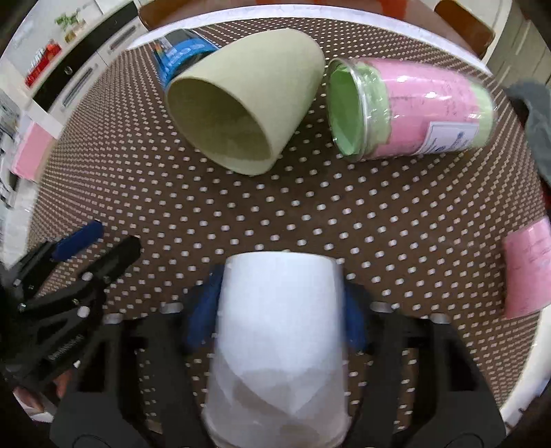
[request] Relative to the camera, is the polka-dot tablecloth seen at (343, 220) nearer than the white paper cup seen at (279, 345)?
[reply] no
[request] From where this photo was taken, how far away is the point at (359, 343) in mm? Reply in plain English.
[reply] 66 mm, roughly.
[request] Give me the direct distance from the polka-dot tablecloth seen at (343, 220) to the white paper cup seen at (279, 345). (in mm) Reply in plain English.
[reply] I get 89 mm.
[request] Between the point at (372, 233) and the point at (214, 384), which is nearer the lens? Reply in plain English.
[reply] The point at (214, 384) is closer.
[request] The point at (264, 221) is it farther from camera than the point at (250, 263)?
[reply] yes
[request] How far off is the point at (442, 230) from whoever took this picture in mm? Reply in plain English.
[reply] It's roughly 121 mm from the lens.
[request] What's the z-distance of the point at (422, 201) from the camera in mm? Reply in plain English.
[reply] Roughly 129 mm.
